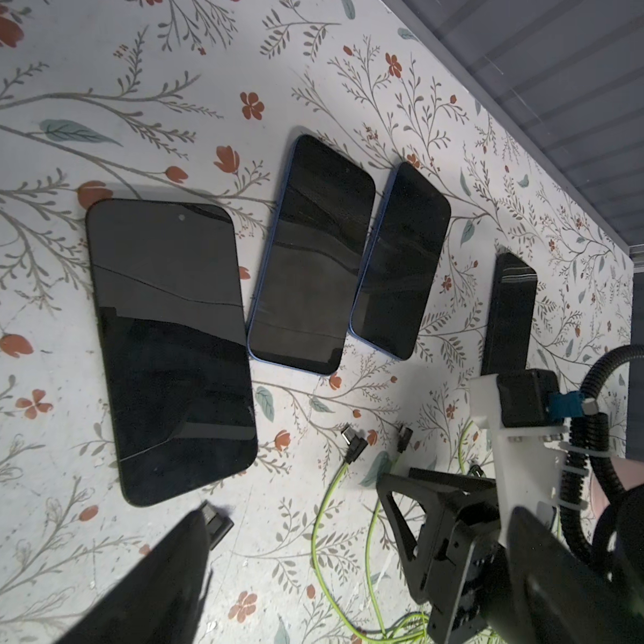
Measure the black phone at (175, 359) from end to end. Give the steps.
Physical span ≈ 14.5 cm
Edges: (157, 202), (191, 489)
Span in pixels = √((191 - 157)² + (489 - 202)²) = 289 px
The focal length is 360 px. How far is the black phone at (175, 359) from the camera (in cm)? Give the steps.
Depth = focal length · physical span / span in pixels = 360 · 14.5 / 289 = 18.1 cm
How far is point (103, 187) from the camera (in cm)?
18.2
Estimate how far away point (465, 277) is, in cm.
35.9
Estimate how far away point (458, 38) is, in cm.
37.3
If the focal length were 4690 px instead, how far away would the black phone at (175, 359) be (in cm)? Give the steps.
Depth = focal length · physical span / span in pixels = 4690 · 14.5 / 289 = 235.3 cm
